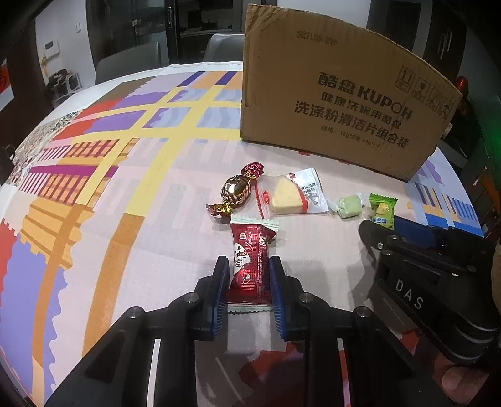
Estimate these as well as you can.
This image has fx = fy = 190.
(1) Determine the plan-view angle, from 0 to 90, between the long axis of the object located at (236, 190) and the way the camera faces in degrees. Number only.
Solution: 27
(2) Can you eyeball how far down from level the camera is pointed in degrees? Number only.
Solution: 53
